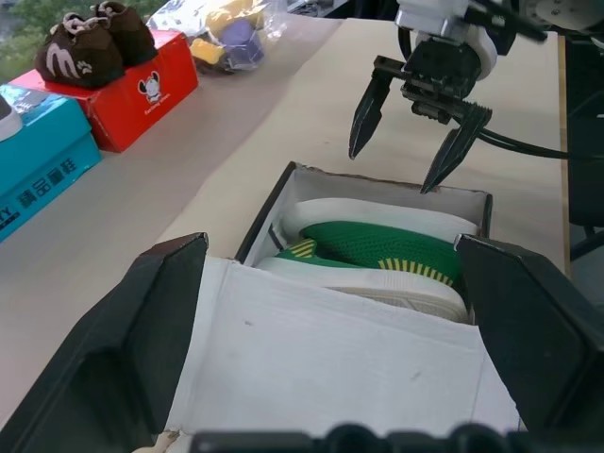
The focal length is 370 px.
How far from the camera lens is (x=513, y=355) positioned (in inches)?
3.00

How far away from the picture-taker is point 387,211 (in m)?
0.29

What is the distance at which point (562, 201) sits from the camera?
357 millimetres

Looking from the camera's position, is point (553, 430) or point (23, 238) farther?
point (23, 238)

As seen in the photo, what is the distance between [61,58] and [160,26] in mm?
208

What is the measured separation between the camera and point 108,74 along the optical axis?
0.43m

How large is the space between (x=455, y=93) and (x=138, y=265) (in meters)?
0.27

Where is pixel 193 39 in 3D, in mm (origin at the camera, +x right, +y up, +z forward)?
(-165, 292, 575)

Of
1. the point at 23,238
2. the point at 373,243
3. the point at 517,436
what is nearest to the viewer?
the point at 517,436

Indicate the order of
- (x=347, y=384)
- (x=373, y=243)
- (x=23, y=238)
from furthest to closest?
1. (x=23, y=238)
2. (x=373, y=243)
3. (x=347, y=384)

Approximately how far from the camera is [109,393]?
0.06 meters

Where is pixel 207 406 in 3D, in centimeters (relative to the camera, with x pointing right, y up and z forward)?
(-6.3, -12.1, 25.0)

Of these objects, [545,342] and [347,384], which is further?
[347,384]

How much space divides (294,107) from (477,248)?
45.7 cm

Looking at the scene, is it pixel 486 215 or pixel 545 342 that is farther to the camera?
pixel 486 215

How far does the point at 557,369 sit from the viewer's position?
6.5 centimetres

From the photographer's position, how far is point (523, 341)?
0.242ft

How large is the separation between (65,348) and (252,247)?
21.9cm

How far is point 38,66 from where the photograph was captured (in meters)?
0.45

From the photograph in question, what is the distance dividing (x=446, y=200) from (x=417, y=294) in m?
0.09

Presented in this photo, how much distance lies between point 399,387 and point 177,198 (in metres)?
0.30

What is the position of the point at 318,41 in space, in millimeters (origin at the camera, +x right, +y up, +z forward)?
(31, 328, 655)

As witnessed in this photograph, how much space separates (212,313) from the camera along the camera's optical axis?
10.12 inches
